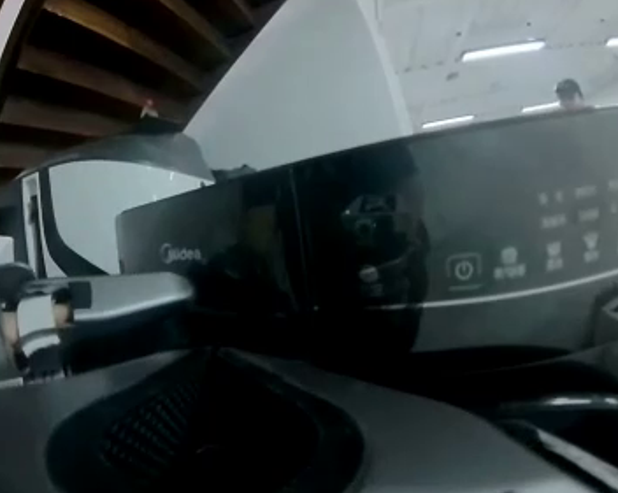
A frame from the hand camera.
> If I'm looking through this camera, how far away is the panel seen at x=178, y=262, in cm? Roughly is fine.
It's 19cm away.
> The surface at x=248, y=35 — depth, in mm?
The camera is 1446mm from the surface at x=248, y=35.
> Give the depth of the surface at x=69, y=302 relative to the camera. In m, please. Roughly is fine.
It's about 0.10m away.
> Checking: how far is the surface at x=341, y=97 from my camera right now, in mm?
Looks like 1529mm.
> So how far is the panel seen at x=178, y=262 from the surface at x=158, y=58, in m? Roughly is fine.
My estimate is 1.53m.
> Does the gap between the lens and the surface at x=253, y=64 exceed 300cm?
nope
